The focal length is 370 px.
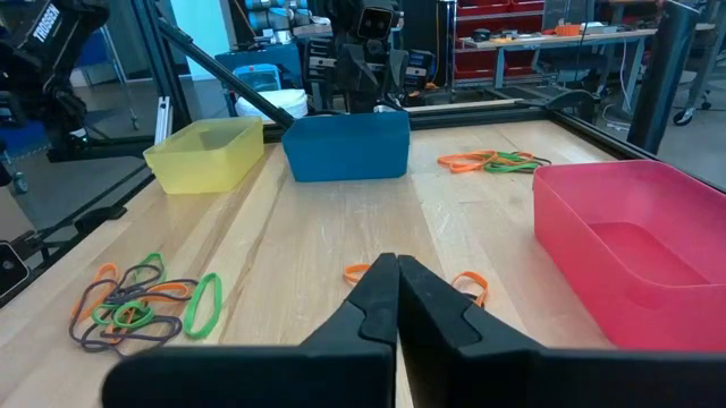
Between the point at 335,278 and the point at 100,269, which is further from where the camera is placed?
the point at 100,269

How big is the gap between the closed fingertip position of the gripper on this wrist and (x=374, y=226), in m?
0.312

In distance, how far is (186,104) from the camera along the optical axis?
0.715 meters

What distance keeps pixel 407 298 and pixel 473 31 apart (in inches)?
148.14

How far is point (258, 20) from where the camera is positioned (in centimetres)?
253.8

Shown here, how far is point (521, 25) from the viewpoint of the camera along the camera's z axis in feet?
10.693

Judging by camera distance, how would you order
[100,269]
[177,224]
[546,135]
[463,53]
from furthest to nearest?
[463,53] > [546,135] > [177,224] > [100,269]

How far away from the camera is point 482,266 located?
343 millimetres

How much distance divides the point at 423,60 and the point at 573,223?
344 mm

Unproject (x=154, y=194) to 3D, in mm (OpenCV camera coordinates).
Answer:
(-315, -17, 550)

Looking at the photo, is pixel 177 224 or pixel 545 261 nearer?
pixel 545 261

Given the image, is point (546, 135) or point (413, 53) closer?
point (413, 53)

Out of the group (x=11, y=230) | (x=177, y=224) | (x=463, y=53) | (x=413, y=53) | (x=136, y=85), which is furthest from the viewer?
(x=136, y=85)

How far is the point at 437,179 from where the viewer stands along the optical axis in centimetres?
51.4

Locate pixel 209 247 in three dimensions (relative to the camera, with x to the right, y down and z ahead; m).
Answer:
(-0.173, 0.047, 0.408)

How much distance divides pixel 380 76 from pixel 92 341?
44.4cm

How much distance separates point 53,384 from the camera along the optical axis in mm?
265

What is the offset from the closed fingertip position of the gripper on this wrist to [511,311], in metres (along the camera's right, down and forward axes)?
(0.106, 0.066, 0.183)

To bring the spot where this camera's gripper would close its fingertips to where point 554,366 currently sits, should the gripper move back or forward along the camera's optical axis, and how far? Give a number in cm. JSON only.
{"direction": "back", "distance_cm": 7.4}

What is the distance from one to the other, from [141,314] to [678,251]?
1.580ft

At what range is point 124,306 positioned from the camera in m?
0.322

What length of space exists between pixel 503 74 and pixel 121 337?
134.17 inches

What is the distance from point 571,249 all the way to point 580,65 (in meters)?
3.531

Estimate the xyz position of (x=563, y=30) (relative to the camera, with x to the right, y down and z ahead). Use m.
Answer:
(1.526, -1.351, 2.800)

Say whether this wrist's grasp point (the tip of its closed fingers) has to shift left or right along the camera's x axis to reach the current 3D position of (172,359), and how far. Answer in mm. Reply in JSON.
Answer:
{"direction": "left", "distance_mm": 29}

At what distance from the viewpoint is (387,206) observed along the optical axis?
0.460 m

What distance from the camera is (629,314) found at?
0.234 meters
